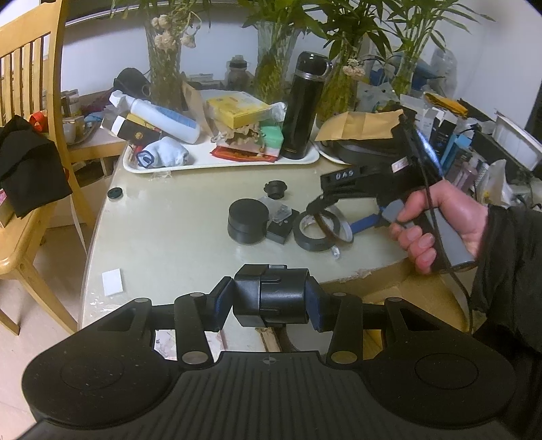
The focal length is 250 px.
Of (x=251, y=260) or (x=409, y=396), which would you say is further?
(x=251, y=260)

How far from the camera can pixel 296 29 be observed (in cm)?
43.5

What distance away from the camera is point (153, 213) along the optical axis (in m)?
0.382

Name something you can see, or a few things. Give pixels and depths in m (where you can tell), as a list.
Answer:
- black tape roll (312,234): 0.394 m
- small black cap (275,188): 0.422 m
- wooden chair (30,101)
- black flask (302,104): 0.464 m
- white tray (223,164): 0.471 m
- black block (279,221): 0.382 m

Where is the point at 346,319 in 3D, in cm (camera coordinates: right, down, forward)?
(2.7, 3.3, 8.2)

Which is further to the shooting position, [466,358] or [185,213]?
[185,213]

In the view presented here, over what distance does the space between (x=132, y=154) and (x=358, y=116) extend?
1.644ft

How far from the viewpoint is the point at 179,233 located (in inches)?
14.20

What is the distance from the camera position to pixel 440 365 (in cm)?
4.8

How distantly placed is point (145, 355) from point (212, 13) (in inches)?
44.19

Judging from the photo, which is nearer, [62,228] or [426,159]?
[426,159]

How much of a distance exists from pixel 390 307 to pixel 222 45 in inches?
43.62

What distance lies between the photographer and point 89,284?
27.1 cm

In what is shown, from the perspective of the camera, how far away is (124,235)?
34.0 centimetres

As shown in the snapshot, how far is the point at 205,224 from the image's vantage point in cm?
38.1

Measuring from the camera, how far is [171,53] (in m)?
0.436

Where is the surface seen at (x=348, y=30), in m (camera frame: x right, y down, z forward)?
(0.209, -0.518, 0.494)

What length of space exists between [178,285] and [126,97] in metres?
0.413
